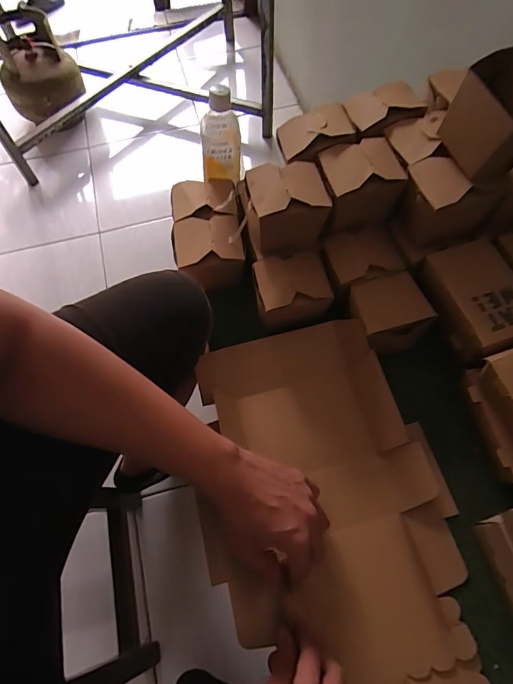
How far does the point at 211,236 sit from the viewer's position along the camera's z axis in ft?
1.935

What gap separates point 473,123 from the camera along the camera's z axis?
51.7 cm

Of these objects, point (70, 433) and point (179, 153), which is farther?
point (179, 153)

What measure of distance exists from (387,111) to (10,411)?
0.599 meters

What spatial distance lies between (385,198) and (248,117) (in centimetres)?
111.1

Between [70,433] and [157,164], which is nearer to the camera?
[70,433]

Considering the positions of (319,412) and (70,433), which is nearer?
(70,433)

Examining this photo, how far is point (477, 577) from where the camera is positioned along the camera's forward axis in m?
0.479

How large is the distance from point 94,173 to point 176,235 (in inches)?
46.27

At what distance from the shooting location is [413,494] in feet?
1.686

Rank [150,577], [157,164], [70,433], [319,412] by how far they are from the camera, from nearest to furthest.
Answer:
[70,433] → [319,412] → [150,577] → [157,164]

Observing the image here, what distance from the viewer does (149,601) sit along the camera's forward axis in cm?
85.5

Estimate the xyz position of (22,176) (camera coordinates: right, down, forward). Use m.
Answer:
(-0.807, -0.570, 1.414)

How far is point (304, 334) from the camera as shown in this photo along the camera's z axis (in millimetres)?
588

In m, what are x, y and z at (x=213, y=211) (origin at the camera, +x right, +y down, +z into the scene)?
(-0.065, -0.194, 0.612)

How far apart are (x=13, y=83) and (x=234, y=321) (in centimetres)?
140.6

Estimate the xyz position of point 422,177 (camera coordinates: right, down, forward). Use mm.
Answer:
(217, -214, 535)

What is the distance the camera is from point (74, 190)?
65.54 inches

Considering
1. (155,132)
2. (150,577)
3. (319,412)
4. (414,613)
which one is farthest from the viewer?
(155,132)

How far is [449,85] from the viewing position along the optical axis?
615 mm

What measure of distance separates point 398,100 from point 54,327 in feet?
1.817

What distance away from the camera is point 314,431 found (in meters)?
0.566

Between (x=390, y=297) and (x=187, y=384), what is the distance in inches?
12.55
